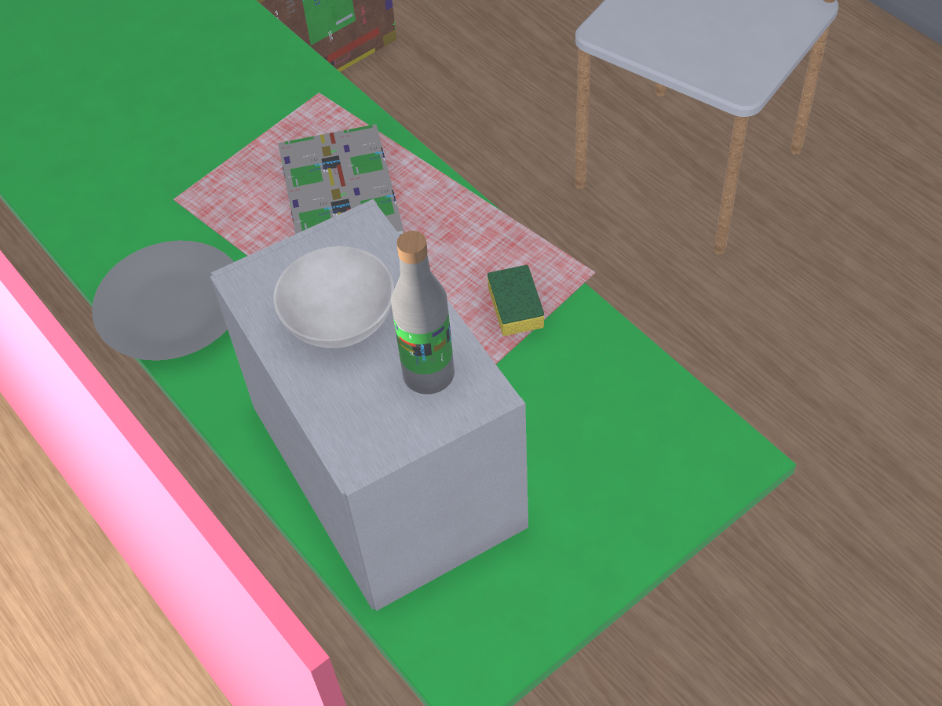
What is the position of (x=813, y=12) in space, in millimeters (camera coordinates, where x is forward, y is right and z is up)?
(2756, 732, 729)

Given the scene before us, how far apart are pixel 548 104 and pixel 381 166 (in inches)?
51.09

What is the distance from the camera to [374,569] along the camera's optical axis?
1.555 metres

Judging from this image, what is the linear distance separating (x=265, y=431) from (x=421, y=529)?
0.365 meters

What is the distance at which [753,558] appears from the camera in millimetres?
2518

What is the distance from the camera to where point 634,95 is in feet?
10.800

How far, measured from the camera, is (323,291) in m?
1.558

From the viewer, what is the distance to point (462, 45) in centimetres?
343.3

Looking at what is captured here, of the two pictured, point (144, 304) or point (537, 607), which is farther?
point (144, 304)

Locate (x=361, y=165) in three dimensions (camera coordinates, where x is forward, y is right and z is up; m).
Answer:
(2.083, -0.177, 0.302)

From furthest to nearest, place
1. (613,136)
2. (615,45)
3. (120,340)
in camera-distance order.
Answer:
(613,136) > (615,45) > (120,340)

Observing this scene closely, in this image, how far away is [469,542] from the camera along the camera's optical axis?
1637 millimetres

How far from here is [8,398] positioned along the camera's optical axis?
2704 mm

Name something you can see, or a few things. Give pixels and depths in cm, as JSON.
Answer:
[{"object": "bottle", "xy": [421, 319], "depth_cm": 135.9}, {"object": "plate", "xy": [161, 301], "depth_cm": 195.0}]

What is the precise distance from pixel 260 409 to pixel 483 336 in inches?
13.61

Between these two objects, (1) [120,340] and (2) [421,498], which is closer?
(2) [421,498]

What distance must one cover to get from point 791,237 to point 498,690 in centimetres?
172.7

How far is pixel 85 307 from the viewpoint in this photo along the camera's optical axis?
2970mm
